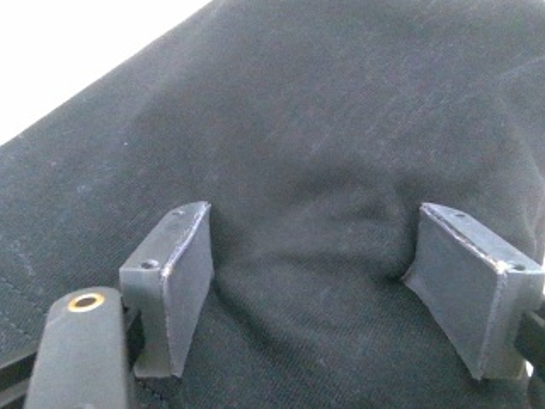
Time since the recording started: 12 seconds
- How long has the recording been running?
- The recording has been running for 12 seconds.
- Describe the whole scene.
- Two grey gripper fingers reach in from the lower left and lower right, held apart over a dark, wrinkled fabric. The fabric fills most of the view, and a bright white area shows in the upper left corner.
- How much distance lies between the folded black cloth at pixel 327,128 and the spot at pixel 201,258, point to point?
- 0.080 m
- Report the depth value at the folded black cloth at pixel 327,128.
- 0.149 m
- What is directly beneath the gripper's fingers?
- A dark fabric
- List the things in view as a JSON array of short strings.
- ["dark fabric", "left gripper finger", "right gripper finger", "bright white background"]
